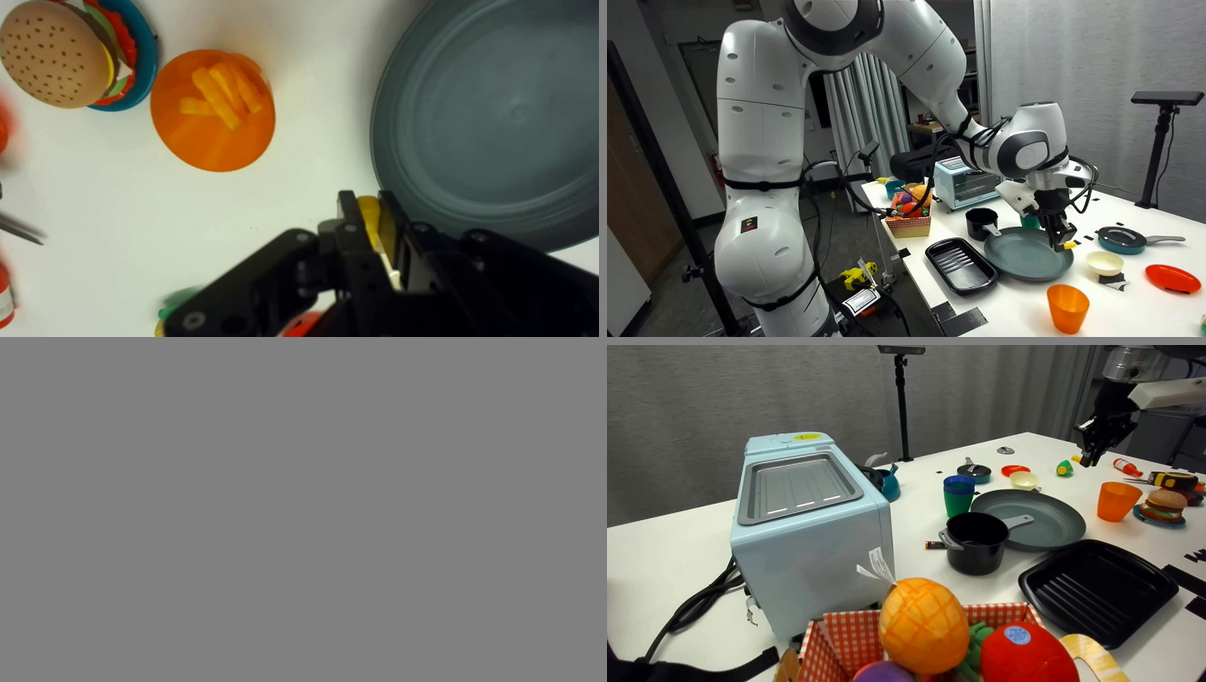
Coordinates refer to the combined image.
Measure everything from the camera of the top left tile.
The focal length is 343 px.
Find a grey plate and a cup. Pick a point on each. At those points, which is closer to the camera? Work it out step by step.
Grey plate: pixel (486, 112), depth: about 28.8 cm
Cup: pixel (187, 145), depth: about 23.7 cm
Comparison: 23.7 < 28.8
Closer to the camera: cup
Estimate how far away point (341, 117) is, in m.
0.297
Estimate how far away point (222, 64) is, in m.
0.234
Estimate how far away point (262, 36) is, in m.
0.267
